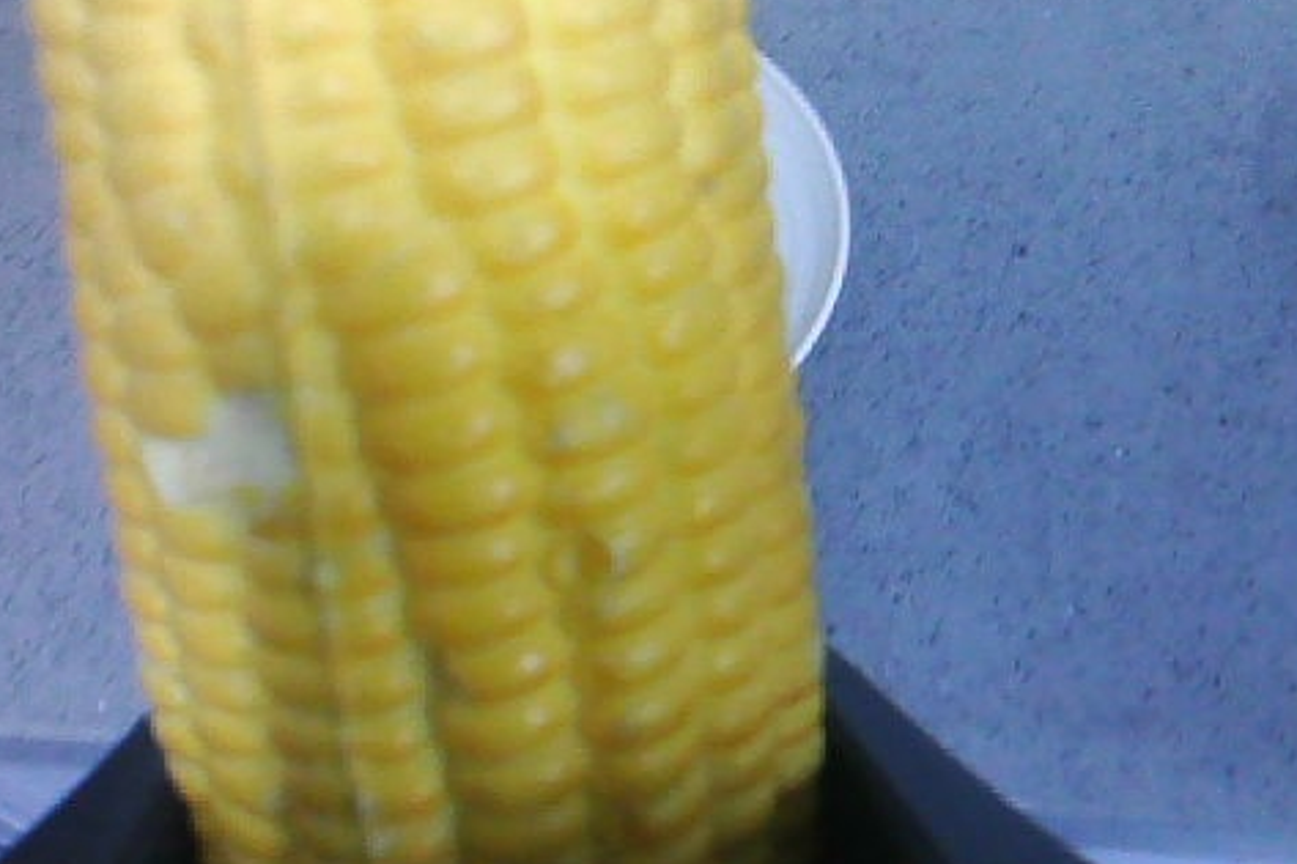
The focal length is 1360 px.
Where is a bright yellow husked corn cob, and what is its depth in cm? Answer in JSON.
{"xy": [401, 72], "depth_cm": 7.5}
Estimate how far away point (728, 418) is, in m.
0.09
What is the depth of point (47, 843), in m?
0.09
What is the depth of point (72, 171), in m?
0.08
